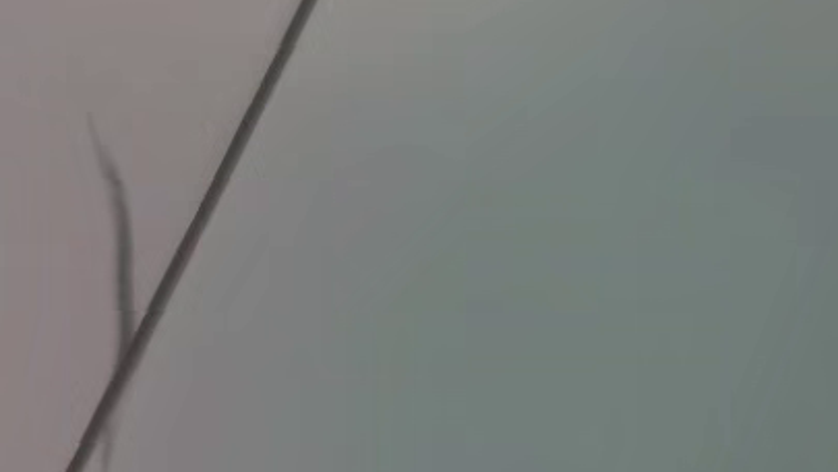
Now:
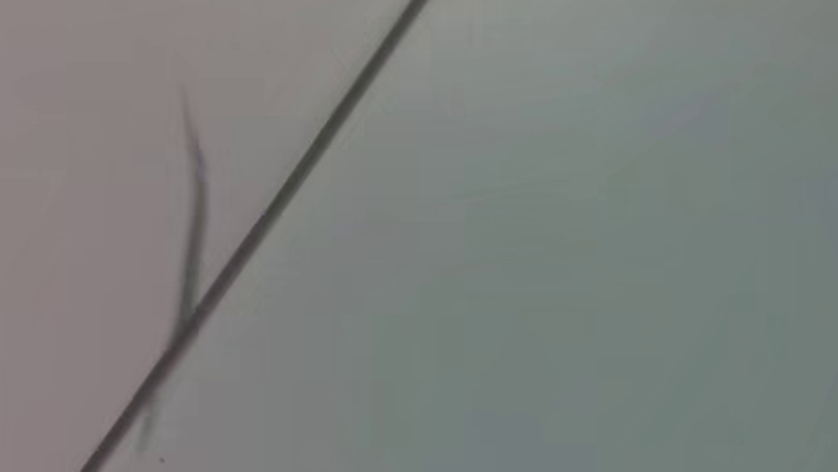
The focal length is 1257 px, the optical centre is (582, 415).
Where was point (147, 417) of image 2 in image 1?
[104, 445]
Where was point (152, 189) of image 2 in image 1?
[73, 221]
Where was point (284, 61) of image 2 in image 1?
[187, 72]
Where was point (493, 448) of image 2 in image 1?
[450, 422]
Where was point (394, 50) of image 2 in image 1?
[296, 44]
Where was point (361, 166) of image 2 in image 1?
[279, 166]
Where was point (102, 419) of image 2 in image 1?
[60, 454]
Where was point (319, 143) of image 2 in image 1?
[234, 150]
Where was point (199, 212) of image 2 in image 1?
[124, 237]
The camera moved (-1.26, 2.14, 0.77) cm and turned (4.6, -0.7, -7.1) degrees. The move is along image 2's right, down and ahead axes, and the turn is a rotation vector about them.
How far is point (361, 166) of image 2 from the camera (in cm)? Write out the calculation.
Match in image 1: (279, 166)
Lens distortion: small
With the camera's turn undone = (279, 166) rotated by (-4.6, 0.7, 7.1) degrees = (326, 236)
Disparity in y = 236 - 166 = 70 px
Pixels from centre = 236 - 415 = -179 px
Depth = (focal length * move down - pixels from centre * move ahead) / disparity = (1257 * 2.14 - (-179) * 0.77) / 70 = (2689.98 - (-137.83)) / 70 = 2827.81 / 70 = 40.4 cm
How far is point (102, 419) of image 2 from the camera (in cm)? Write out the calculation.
Match in image 1: (60, 454)
Lens distortion: small
With the camera's turn undone = (60, 454) rotated by (-4.6, 0.7, 7.1) degrees = (69, 491)
Disparity in y = 491 - 419 = 72 px
Pixels from centre = 491 - 415 = 76 px
Depth = (focal length * move down - pixels from centre * move ahead) / disparity = (1257 * 2.14 - 76 * 0.77) / 72 = (2689.98 - 58.52) / 72 = 2631.46 / 72 = 36.5 cm
